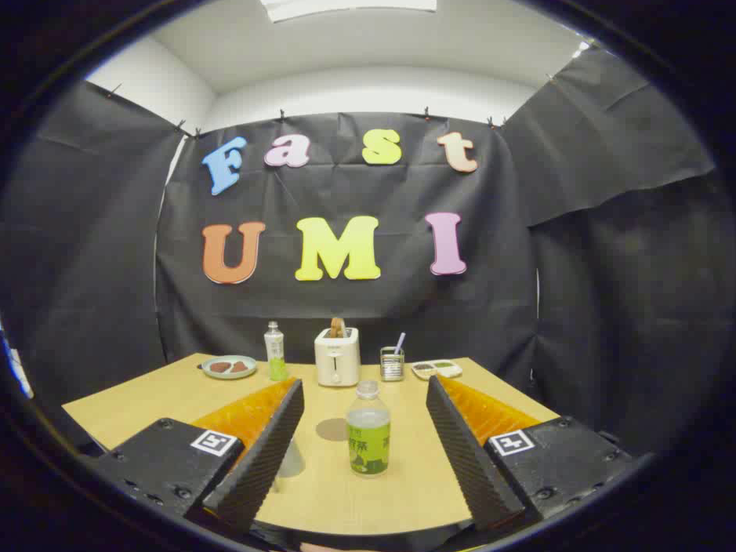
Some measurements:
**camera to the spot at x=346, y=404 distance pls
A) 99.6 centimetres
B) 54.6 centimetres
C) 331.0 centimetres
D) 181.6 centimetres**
B)

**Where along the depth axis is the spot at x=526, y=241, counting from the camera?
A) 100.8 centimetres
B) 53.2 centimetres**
A)

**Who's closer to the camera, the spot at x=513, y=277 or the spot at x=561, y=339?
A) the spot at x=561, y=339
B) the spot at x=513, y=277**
A)

